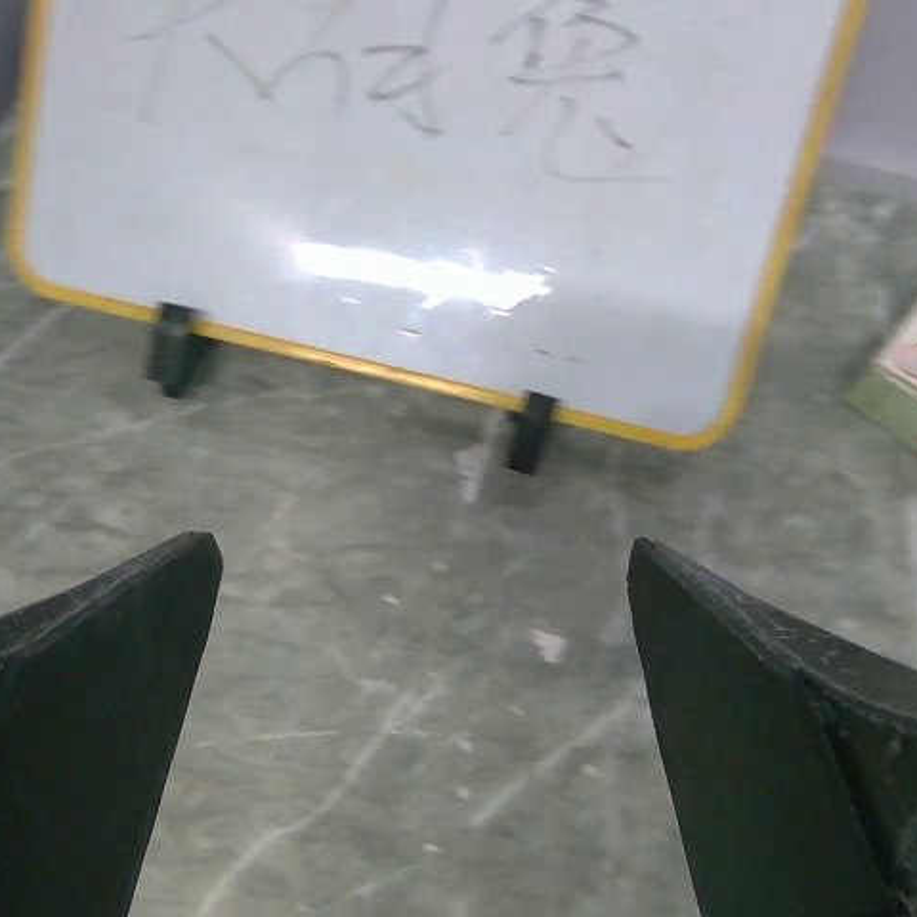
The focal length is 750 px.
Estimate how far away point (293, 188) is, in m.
0.288
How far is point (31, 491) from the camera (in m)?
0.301
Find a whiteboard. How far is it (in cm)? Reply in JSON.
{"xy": [488, 201], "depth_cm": 28.3}
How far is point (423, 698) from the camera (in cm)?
27.7
